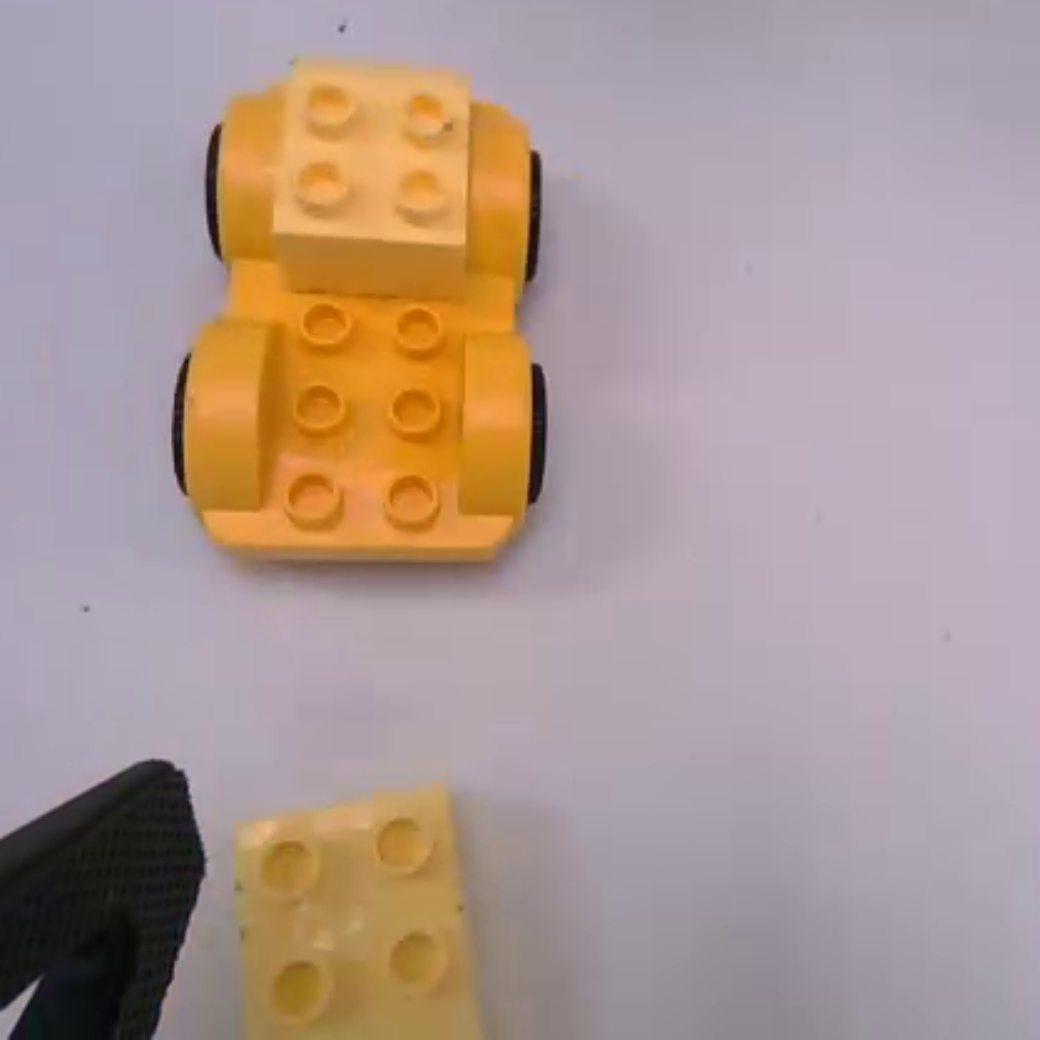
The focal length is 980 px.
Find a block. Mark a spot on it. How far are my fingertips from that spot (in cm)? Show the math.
Where the fingertips would meet: at (661, 812), depth ≈ 9.5 cm
Block: at (362, 916), depth ≈ 14.2 cm
Ahead = object depth - fingertip depth = 14.2 - 9.5 = 4.7 cm
Right of the fingertips ≈ -4.4 cm
Down from the fingertips ≈ 3.3 cm
Distance = √(ahead² + right² + down²) = √(4.7² + (-4.4)² + 3.3²) = 7.2 cm
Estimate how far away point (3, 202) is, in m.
0.19
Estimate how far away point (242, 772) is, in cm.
16.4
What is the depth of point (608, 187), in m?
0.22
